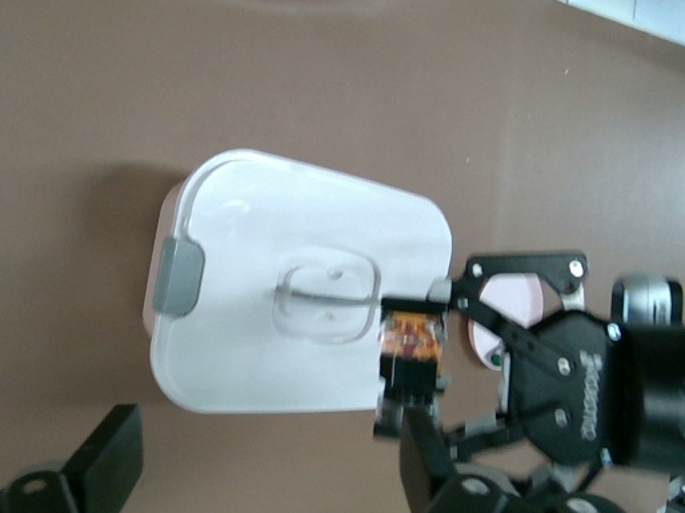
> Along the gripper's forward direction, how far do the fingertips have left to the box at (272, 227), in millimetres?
311 mm
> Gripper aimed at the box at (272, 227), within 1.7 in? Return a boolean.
false
